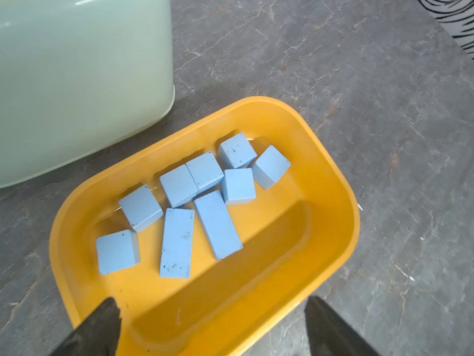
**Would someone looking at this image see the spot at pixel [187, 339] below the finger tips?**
Yes.

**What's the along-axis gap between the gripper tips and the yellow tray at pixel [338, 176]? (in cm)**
Approximately 14 cm.

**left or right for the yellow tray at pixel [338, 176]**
Right, as far as I can tell.

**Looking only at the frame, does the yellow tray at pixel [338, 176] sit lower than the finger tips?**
No.

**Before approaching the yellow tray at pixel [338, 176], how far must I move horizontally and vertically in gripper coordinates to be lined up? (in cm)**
You'd move 12 cm to the right and 3 cm down.

